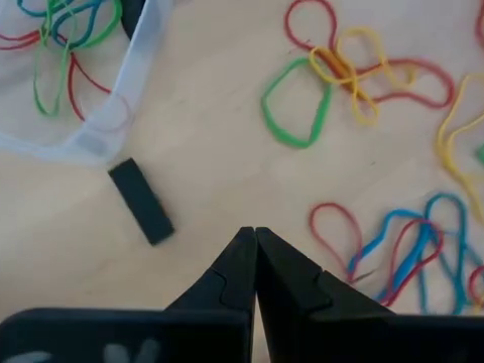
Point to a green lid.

Not in this picture.

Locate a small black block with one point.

column 141, row 202

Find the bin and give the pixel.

column 115, row 111

